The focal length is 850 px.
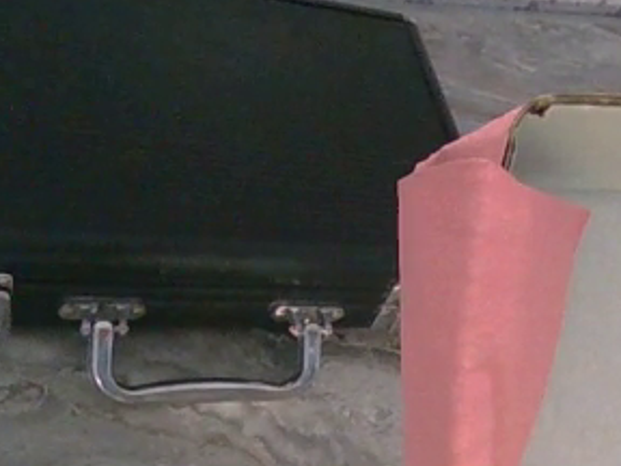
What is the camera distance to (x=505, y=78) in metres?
0.660

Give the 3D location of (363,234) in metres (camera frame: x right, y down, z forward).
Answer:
(0.026, 0.001, 0.411)

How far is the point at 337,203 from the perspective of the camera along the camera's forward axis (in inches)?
16.53

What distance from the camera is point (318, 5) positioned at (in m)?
0.522

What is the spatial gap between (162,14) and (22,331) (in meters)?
0.181

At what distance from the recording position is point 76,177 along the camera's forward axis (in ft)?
1.263

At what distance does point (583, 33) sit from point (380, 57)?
318 millimetres

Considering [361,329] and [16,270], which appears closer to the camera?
[16,270]

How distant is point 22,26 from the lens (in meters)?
0.435

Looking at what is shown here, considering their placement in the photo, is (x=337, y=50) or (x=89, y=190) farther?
(x=337, y=50)

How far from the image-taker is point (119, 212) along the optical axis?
1.243 ft

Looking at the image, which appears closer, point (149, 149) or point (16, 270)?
point (16, 270)

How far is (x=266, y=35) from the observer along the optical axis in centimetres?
48.9

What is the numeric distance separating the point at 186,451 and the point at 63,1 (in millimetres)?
232

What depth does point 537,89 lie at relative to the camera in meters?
0.663

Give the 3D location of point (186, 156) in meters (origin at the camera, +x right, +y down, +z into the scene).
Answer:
(-0.056, -0.034, 0.412)

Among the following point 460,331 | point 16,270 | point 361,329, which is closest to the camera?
point 460,331

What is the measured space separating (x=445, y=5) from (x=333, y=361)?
399mm

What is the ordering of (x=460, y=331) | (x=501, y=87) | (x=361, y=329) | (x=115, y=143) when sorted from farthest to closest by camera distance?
(x=501, y=87), (x=361, y=329), (x=115, y=143), (x=460, y=331)

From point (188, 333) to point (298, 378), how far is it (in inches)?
2.32

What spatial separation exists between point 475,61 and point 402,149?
23.2 centimetres

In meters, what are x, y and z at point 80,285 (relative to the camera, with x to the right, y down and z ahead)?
(-0.095, 0.023, 0.373)

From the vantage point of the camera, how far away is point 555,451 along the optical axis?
0.107 meters
